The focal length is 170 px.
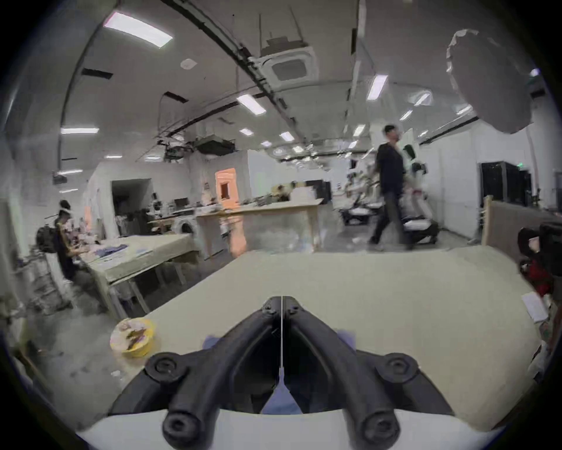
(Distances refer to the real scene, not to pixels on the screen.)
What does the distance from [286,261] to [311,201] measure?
45.12 inches

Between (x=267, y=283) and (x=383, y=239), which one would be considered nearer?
(x=267, y=283)

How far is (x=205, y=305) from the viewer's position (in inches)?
25.57

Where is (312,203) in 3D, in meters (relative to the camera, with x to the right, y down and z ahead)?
(0.362, -0.264, 1.927)

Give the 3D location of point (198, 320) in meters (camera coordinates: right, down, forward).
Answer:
(-0.334, 0.381, 0.545)

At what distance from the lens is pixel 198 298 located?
28.21 inches

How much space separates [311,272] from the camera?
34.23 inches

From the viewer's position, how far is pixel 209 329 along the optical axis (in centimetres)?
50.1

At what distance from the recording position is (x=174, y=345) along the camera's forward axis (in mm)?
399

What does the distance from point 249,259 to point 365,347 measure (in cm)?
96.9

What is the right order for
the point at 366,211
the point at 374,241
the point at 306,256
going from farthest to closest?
the point at 366,211 → the point at 374,241 → the point at 306,256

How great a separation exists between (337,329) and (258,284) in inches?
18.84

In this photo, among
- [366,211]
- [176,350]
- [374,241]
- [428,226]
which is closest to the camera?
[176,350]

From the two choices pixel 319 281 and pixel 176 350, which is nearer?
pixel 176 350

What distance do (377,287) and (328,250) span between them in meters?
1.906

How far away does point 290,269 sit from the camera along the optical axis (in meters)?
0.938

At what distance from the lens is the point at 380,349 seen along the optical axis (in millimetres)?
324

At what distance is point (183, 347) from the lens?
1.293 feet

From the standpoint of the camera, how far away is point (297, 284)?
0.777 metres

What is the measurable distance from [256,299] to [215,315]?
191mm

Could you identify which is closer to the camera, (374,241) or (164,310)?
(164,310)

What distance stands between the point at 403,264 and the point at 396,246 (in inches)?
67.98

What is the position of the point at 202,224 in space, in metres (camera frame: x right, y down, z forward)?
(-1.304, -0.013, 2.558)
